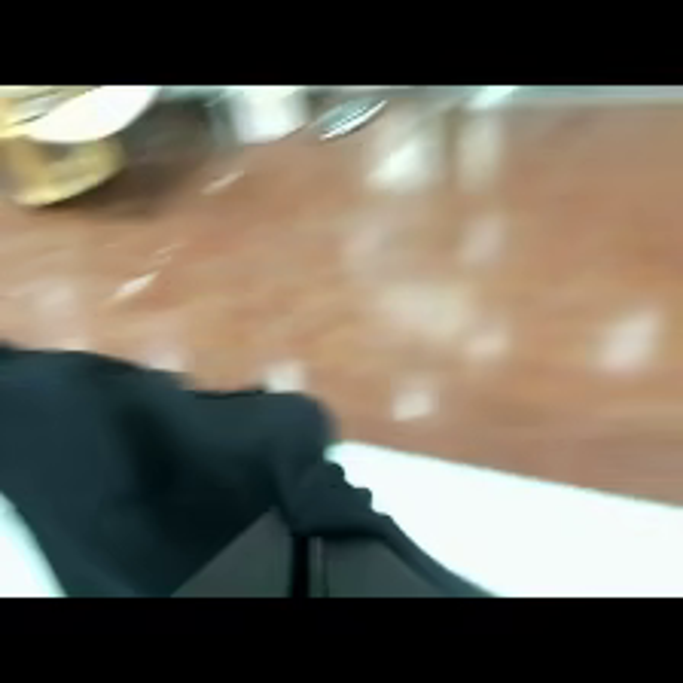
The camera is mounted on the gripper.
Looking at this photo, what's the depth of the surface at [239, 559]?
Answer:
Around 14.7 cm
